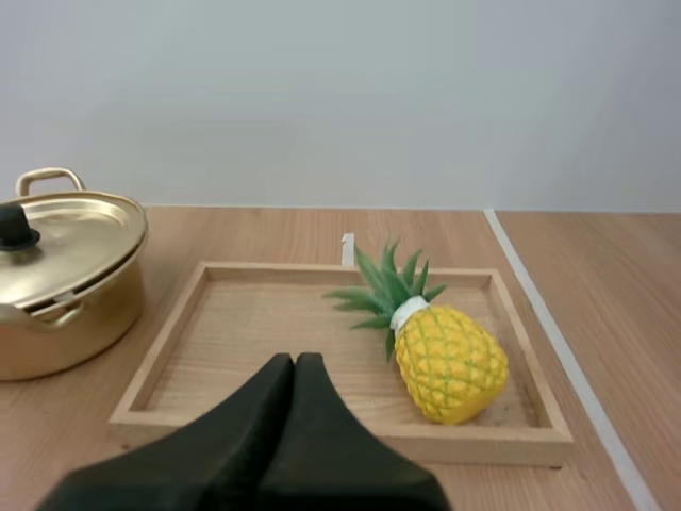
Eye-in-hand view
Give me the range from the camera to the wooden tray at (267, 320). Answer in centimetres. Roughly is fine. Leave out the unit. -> 32
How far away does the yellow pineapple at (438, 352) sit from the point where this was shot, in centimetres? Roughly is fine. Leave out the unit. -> 23
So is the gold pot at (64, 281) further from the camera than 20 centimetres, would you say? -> Yes
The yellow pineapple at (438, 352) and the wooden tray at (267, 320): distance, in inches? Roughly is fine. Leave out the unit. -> 6
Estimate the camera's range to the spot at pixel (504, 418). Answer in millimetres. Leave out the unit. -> 250
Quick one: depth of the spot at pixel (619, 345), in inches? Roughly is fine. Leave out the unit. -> 12
